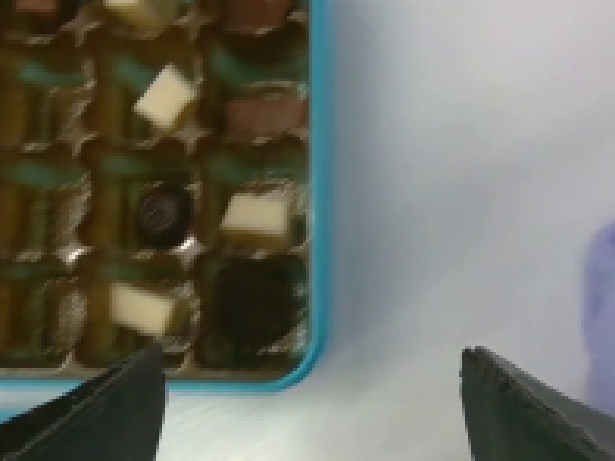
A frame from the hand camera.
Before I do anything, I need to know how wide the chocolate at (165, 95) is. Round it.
about 2 cm
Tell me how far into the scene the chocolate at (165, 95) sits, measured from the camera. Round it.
about 23 cm
